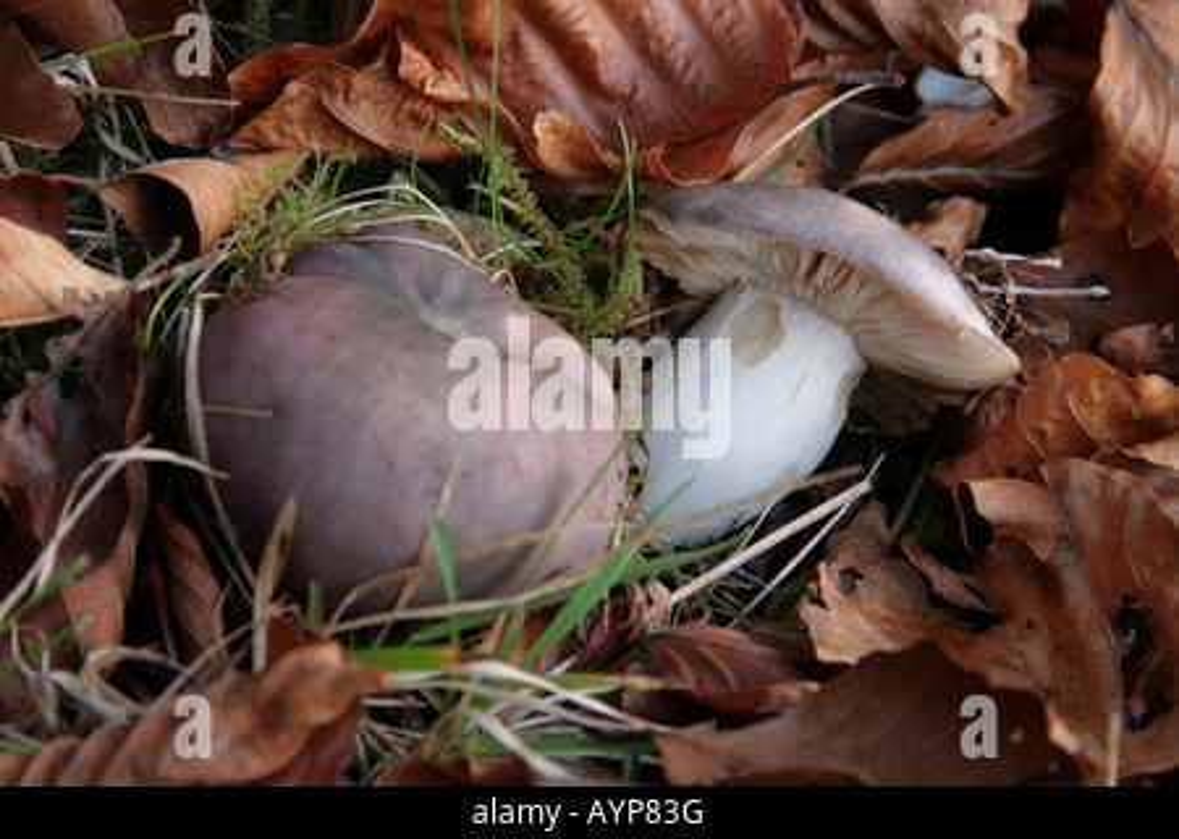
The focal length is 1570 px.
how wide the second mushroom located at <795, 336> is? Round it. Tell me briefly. The second mushroom located at <795, 336> measures 3 in across.
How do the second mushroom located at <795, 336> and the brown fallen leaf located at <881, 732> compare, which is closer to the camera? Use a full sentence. Out of the second mushroom located at <795, 336> and the brown fallen leaf located at <881, 732>, closest to the camera is the brown fallen leaf.
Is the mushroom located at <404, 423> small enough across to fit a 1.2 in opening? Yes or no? No.
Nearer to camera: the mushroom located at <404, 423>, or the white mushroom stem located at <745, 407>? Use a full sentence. In this photo, of the mushroom located at <404, 423> and the white mushroom stem located at <745, 407>, the one closer to the camera is the mushroom.
